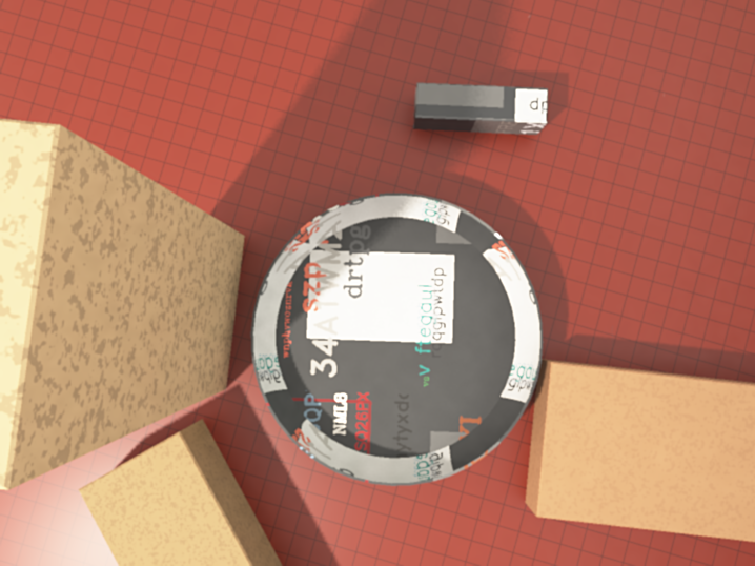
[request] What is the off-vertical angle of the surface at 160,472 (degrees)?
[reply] ~90°
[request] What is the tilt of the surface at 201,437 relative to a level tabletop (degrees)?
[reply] ~90°
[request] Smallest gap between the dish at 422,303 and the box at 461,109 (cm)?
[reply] ~3.9 cm
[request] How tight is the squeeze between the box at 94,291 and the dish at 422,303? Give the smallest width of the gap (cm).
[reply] ~1.4 cm
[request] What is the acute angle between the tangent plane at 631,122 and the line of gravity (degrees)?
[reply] ~90°
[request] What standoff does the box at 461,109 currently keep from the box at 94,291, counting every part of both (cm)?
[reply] ~10.5 cm
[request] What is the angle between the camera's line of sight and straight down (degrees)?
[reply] ~3°
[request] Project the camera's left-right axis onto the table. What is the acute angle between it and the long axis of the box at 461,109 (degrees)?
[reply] ~3°
